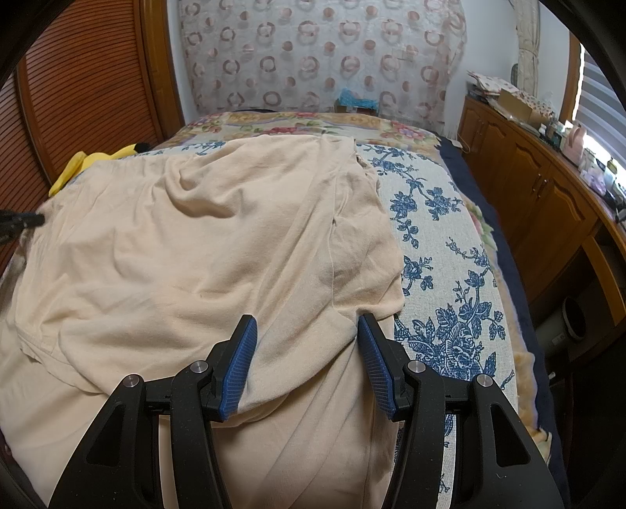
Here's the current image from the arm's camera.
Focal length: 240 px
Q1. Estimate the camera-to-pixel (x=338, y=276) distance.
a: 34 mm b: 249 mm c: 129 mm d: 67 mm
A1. c

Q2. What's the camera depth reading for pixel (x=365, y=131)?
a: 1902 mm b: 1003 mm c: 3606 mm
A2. b

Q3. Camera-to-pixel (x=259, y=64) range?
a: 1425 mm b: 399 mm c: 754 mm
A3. a

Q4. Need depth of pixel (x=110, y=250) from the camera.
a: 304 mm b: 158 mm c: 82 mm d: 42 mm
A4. b

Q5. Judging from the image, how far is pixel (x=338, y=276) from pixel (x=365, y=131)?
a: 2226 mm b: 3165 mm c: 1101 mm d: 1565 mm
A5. c

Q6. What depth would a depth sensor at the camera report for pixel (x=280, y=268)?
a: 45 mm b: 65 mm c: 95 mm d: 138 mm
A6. d

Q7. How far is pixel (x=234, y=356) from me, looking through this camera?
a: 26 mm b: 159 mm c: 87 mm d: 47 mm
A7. c

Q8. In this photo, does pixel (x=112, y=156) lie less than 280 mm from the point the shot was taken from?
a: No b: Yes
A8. a

